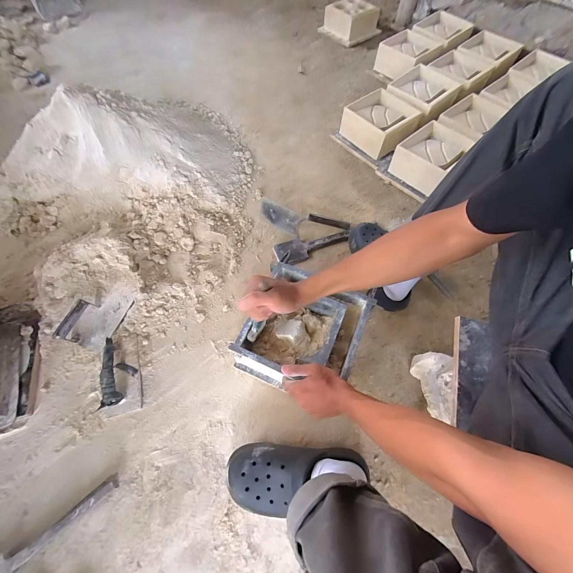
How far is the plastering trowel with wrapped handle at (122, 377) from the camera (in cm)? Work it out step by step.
Opposite edges: (135, 333), (116, 416)
True size ≈ 19.7 cm
Apparent size = √((135 - 116)² + (416 - 333)²) = 85 px
Focal length ≈ 270 px
Distance = focal length · true size / apparent size = 270 · 19.7 / 85 = 62.6 cm
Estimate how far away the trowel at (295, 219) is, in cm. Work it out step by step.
Opposite edges: (261, 207), (348, 231)
True size ≈ 28.2 cm
Apparent size = √((348 - 261)² + (231 - 207)²) = 90 px
Distance = focal length · true size / apparent size = 270 · 28.2 / 90 = 84.6 cm
